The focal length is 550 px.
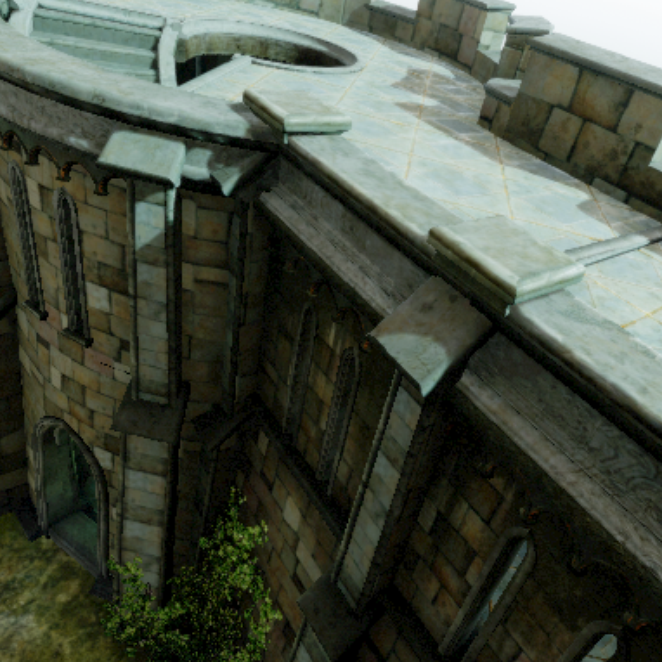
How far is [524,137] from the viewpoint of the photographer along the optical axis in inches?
308

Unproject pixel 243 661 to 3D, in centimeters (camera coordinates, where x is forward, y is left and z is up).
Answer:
(1081, 151, -597)

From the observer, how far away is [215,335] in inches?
341

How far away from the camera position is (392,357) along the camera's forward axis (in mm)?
4569

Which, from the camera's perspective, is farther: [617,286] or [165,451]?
[165,451]

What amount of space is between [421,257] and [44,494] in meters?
11.0

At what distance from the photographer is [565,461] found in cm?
409

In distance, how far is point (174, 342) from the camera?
8382 millimetres

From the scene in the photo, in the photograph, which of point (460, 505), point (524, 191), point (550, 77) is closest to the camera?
point (460, 505)

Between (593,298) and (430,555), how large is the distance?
11.1ft

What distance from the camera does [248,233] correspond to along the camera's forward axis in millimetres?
7324

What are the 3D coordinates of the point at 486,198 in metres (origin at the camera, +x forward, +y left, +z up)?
(6.13, -1.80, 1.54)

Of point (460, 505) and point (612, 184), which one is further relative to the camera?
point (612, 184)

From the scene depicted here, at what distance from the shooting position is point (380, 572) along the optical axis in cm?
659

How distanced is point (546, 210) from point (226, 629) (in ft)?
32.3

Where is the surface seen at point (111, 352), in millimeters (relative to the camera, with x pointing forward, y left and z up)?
(9332, 3423, -297)

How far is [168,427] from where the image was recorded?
914cm

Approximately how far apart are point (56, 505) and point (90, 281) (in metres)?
6.74

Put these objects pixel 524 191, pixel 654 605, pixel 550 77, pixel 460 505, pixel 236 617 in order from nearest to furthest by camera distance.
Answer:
pixel 654 605, pixel 460 505, pixel 524 191, pixel 550 77, pixel 236 617

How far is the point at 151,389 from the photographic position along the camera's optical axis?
9059mm

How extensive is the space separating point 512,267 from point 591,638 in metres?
3.16

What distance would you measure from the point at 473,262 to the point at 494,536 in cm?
276

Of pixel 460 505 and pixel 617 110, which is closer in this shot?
pixel 460 505
